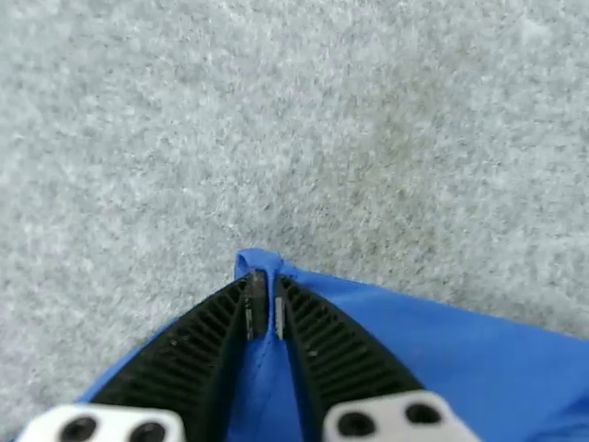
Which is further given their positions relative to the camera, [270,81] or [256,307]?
[270,81]

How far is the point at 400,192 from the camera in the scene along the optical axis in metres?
0.18

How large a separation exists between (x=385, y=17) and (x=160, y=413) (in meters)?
0.18

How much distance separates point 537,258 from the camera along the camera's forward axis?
7.85 inches

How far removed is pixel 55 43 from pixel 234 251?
0.10 meters

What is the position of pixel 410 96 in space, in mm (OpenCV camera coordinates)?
(57, -54, 187)

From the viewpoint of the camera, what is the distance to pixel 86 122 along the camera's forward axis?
6.12 inches

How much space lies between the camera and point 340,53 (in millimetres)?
180

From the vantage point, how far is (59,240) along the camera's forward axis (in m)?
0.15

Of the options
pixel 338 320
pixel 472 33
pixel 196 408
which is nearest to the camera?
pixel 196 408

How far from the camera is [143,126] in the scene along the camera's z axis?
16.0 cm

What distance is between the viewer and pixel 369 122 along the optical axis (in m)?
0.18

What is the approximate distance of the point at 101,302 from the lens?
15.5 centimetres

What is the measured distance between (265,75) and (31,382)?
0.14m

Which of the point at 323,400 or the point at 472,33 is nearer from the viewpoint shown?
the point at 323,400

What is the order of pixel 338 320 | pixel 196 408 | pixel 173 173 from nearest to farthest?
pixel 196 408 → pixel 338 320 → pixel 173 173

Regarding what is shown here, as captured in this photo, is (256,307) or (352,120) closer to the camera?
(256,307)

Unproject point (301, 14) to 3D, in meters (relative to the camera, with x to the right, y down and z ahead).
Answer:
(0.008, -0.086, 0.178)

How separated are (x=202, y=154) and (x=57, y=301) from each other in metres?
0.07

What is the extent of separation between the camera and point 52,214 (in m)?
0.15

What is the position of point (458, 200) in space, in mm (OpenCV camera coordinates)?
(80, -8, 191)

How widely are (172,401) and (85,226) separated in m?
0.10

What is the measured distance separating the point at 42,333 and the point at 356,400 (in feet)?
0.39
